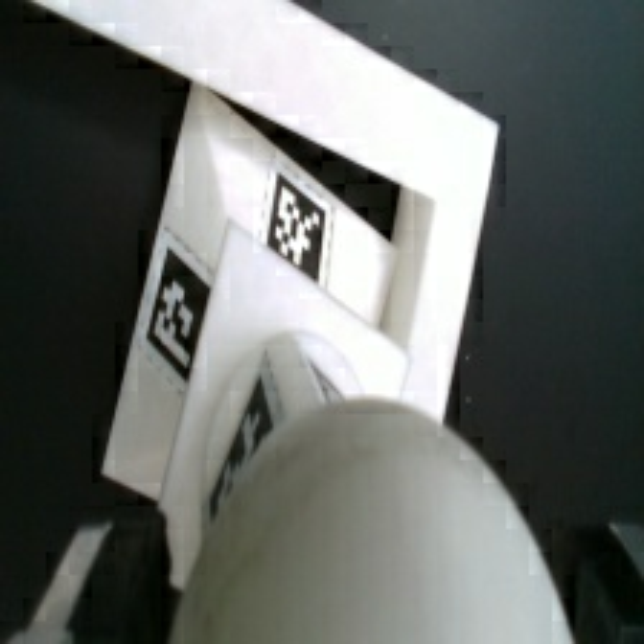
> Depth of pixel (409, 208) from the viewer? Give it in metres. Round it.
Around 0.17 metres
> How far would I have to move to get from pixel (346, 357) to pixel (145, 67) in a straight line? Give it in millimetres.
Around 91 millimetres
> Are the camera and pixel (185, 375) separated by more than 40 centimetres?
No
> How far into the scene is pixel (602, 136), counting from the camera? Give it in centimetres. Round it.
Around 21 centimetres
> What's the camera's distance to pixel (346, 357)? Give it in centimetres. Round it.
Around 12 centimetres
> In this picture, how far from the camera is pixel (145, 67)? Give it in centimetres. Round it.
Around 15 centimetres
